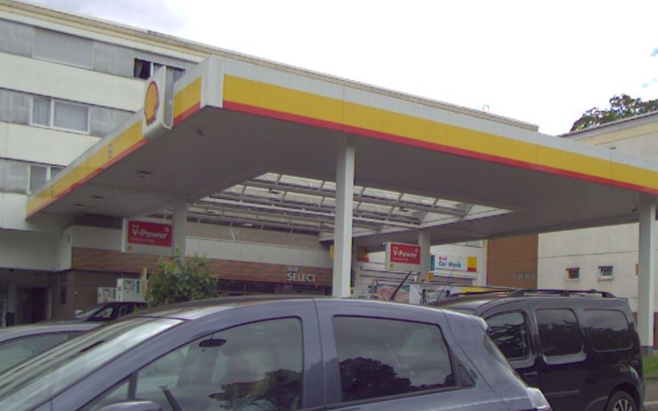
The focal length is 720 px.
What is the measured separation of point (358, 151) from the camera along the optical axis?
57.6 ft

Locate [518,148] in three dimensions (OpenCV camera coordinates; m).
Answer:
(4.37, -1.23, 17.17)

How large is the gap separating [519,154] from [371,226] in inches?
540

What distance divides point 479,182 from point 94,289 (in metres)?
15.8

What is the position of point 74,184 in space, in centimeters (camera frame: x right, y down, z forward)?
(-773, -60, 2192)

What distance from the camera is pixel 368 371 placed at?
3.60m

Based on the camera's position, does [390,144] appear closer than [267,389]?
No

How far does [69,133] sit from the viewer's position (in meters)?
30.1

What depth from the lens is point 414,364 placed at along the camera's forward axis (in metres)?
3.63

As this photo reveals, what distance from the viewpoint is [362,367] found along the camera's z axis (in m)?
3.51

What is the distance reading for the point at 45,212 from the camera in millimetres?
29138

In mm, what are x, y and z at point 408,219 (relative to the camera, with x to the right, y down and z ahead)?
(2996, 551, 27853)

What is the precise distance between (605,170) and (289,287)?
17.2m

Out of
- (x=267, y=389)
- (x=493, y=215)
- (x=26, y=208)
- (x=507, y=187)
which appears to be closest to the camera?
(x=267, y=389)

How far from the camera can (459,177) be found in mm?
20342

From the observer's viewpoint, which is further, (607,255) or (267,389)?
(607,255)

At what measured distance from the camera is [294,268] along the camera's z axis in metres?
33.0

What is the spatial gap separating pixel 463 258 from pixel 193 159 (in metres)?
25.1

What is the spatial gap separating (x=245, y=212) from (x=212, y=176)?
9.01m

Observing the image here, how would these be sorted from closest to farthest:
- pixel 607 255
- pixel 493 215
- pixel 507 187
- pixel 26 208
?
pixel 507 187
pixel 493 215
pixel 26 208
pixel 607 255

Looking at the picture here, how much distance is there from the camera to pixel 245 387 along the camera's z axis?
2823 mm

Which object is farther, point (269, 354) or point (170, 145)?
point (170, 145)

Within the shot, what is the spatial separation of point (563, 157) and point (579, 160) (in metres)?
0.56
